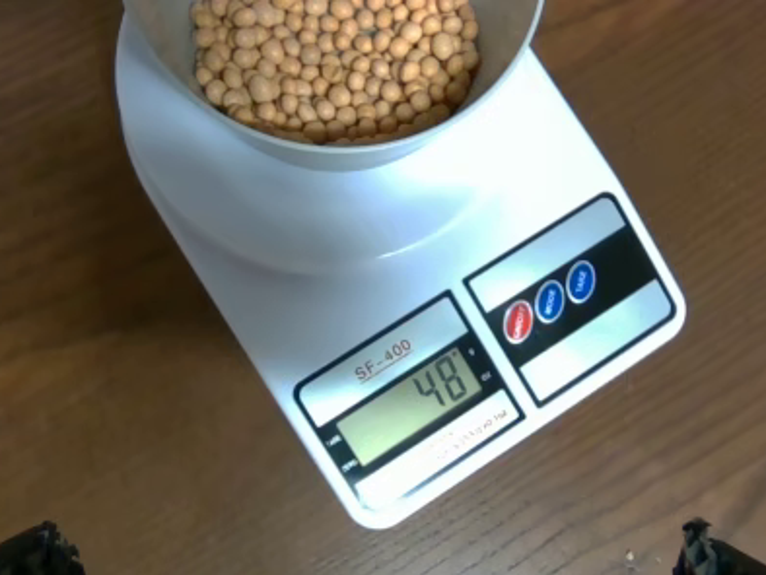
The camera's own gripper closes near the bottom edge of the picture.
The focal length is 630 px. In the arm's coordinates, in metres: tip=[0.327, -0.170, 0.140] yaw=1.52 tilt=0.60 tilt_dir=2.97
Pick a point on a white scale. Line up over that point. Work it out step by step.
White scale: pixel (442, 288)
Spot straight below the gripper: (347, 497)
Error right in the image ≈ 0.032 m
Error up in the image ≈ 0.075 m
Image right, in the arm's axes = (cos(yaw), sin(yaw)) = (cos(1.52), sin(1.52)) = (0.051, 0.999)
Image up, in the arm's axes = (-sin(yaw), cos(yaw)) = (-0.999, 0.051)
Move = error right × image right + error up × image up = 0.032 × (0.051, 0.999) + 0.075 × (-0.999, 0.051) = (-0.073, 0.036) m
Target = tip + move = (0.327, -0.170) + (-0.073, 0.036) = (0.254, -0.134) m
Distance to move = √((-0.073)² + 0.036²) = 0.081 m
Already lined up (within 0.02 m)? 0.081 ≥ 0.02, so no
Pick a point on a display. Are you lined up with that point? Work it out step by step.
Display: pixel (442, 387)
Spot straight below the gripper: (347, 497)
Error right in the image ≈ 0.033 m
Error up in the image ≈ 0.040 m
Image right, in the arm's axes = (cos(yaw), sin(yaw)) = (cos(1.52), sin(1.52)) = (0.051, 0.999)
Image up, in the arm's axes = (-sin(yaw), cos(yaw)) = (-0.999, 0.051)
Move = error right × image right + error up × image up = 0.033 × (0.051, 0.999) + 0.040 × (-0.999, 0.051) = (-0.038, 0.035) m
Target = tip + move = (0.327, -0.170) + (-0.038, 0.035) = (0.289, -0.135) m
Distance to move = √((-0.038)² + 0.035²) = 0.052 m
Lined up (within 0.02 m)? 0.052 ≥ 0.02, so no
